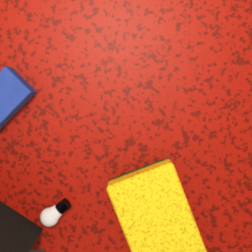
measured depth of the sponge at (x=157, y=221): 0.344 metres
the bulb at (x=54, y=213) ↔ the sponge at (x=157, y=221) distance: 0.104 metres
lens-to-bulb at (x=54, y=213) distance: 0.358 metres
